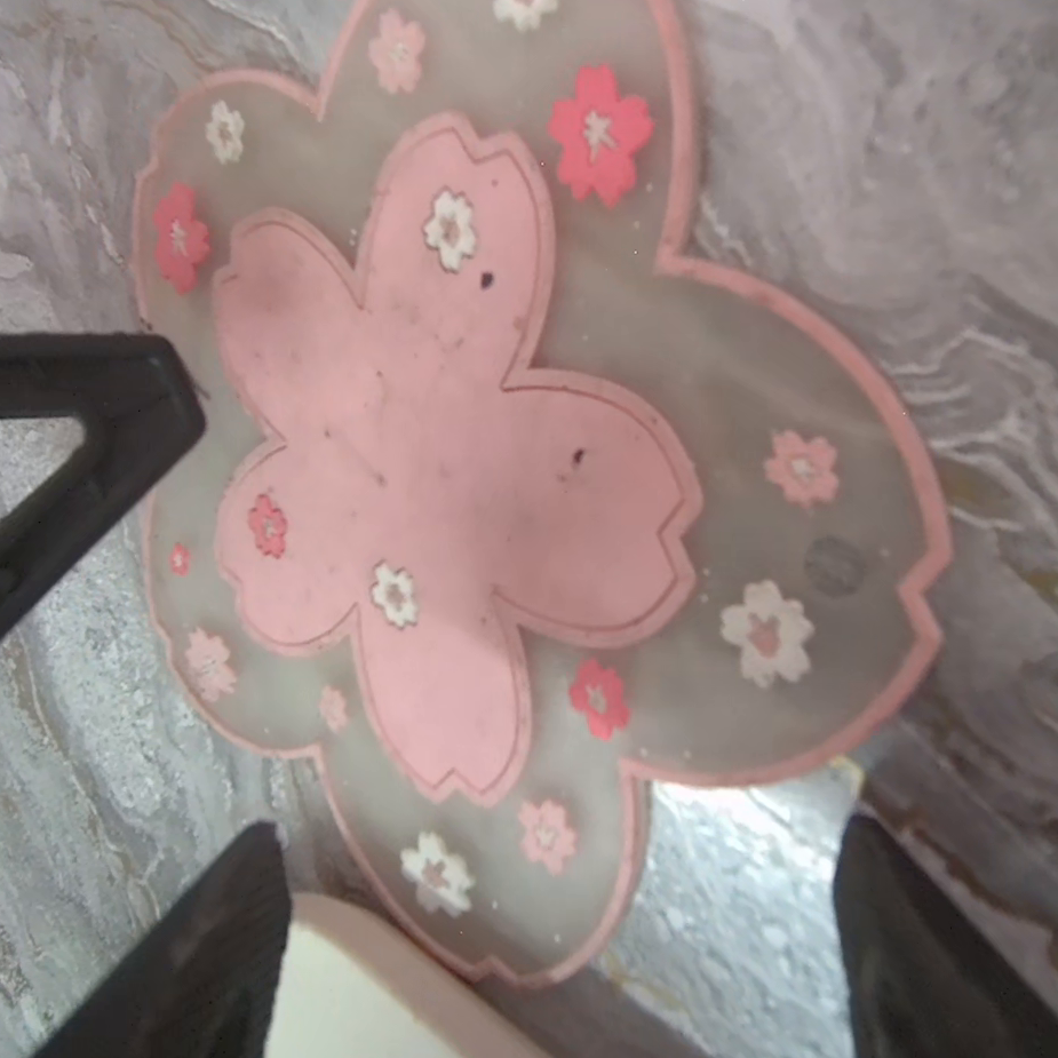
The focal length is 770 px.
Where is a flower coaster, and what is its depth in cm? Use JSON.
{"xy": [551, 549], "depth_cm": 11.5}
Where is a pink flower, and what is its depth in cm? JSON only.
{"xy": [604, 125], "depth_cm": 10.3}
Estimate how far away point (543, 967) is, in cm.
12.5
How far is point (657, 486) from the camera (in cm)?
10.4
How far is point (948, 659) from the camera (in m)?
0.09
